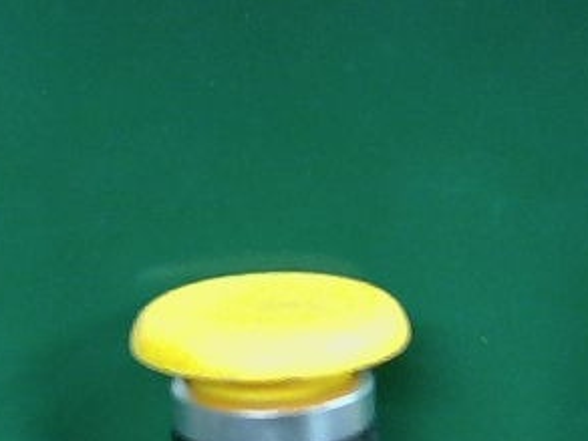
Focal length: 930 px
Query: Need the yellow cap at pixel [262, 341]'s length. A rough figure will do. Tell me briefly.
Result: The length of the yellow cap at pixel [262, 341] is about 4 cm.
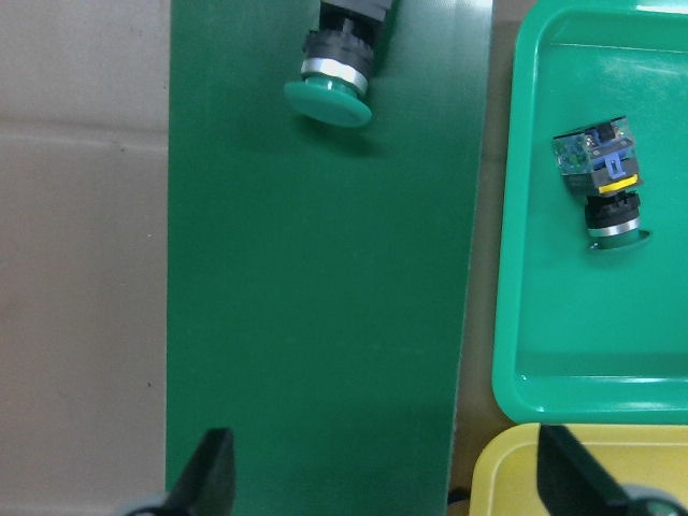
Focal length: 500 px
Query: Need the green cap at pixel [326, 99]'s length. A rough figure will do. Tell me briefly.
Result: The length of the green cap at pixel [326, 99] is about 4 cm.
